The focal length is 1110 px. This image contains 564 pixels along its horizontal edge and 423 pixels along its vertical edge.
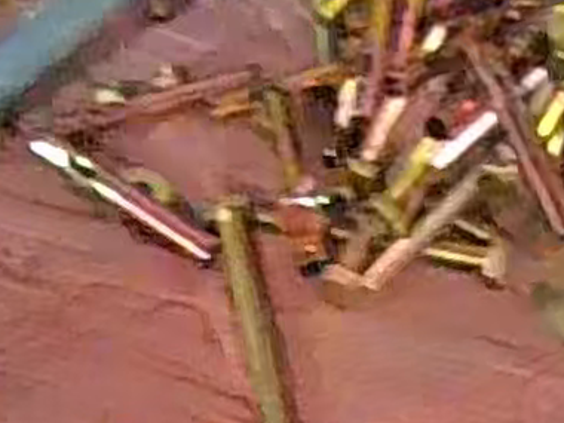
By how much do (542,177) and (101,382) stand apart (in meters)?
0.166

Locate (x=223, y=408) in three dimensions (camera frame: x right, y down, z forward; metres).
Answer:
(-0.018, 0.061, 0.350)

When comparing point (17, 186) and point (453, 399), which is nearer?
point (453, 399)

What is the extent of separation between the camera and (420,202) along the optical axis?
1.317 ft

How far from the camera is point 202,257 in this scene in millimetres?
391

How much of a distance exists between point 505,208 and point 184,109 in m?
0.134

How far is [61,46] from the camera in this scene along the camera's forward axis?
1.417 feet

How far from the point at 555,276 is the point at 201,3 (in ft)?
0.699

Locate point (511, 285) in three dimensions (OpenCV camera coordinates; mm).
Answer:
(79, 26, 380)

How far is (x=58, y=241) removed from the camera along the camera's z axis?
395mm

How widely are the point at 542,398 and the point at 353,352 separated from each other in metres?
0.062

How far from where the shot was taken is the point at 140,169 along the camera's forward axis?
42.2cm

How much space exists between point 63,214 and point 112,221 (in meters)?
0.018

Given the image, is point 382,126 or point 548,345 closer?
point 548,345

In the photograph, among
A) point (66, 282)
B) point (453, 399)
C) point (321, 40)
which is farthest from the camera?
point (321, 40)

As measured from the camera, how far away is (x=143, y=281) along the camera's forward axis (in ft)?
1.262

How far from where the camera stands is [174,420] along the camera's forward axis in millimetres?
348

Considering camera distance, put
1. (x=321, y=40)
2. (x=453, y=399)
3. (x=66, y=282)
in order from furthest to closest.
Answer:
1. (x=321, y=40)
2. (x=66, y=282)
3. (x=453, y=399)

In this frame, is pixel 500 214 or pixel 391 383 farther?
pixel 500 214

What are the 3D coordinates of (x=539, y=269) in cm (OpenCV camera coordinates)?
(9.2, 2.1, 38.9)

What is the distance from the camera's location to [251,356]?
0.362 metres

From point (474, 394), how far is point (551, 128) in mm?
119

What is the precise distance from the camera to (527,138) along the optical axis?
394mm
